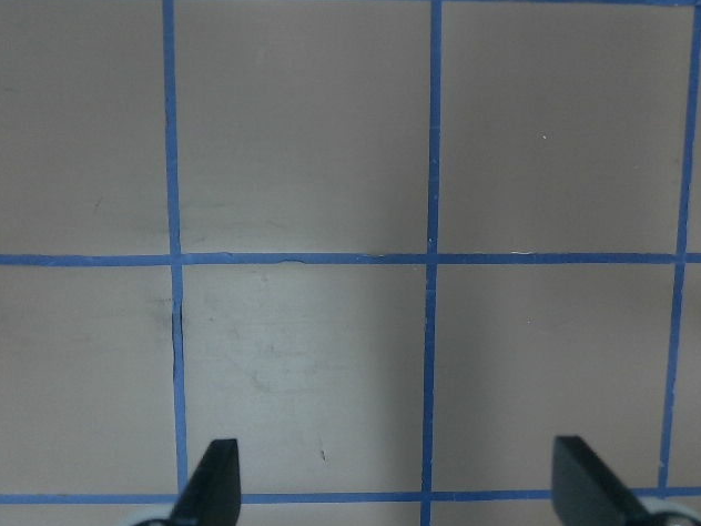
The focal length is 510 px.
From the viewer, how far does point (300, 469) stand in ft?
1.662

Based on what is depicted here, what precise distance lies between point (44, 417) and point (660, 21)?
688mm

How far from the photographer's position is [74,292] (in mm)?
483

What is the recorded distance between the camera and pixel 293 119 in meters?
0.469

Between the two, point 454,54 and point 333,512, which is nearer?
point 454,54

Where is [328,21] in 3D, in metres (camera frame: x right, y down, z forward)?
(-0.019, -0.217, 0.460)

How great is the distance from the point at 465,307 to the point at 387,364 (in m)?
0.093

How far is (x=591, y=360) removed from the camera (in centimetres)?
49.9

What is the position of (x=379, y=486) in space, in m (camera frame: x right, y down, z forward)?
(0.029, 0.222, 0.510)

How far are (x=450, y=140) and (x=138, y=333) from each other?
1.133 ft

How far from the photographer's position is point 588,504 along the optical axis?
0.122 metres

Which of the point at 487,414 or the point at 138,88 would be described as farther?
the point at 487,414

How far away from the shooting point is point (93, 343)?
0.488m

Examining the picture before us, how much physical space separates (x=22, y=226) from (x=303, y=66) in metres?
0.298

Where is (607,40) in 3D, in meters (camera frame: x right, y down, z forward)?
(0.235, -0.204, 0.466)

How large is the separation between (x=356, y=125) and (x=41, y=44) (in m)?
0.290

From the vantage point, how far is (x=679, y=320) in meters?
0.496

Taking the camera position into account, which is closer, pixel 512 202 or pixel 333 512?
pixel 512 202

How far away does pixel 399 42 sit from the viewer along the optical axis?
0.463 m

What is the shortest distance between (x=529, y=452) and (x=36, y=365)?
486 mm

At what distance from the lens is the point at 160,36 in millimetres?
459
